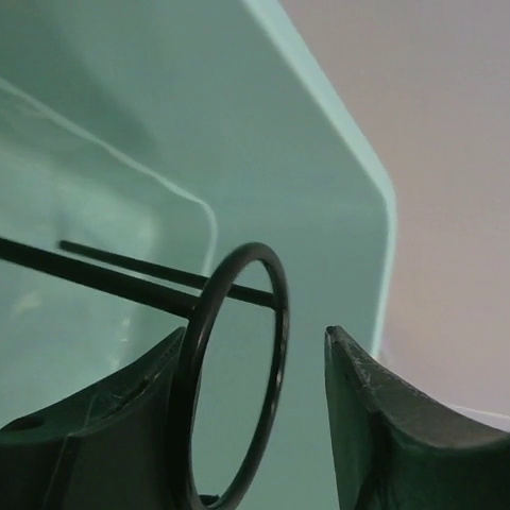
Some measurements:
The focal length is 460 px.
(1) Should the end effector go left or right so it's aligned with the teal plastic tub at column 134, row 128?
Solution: Left, judging by the image.
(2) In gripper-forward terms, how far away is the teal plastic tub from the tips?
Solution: 9 cm or so.
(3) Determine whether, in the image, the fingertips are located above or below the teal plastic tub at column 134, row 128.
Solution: In the image, the fingertips are below the teal plastic tub at column 134, row 128.
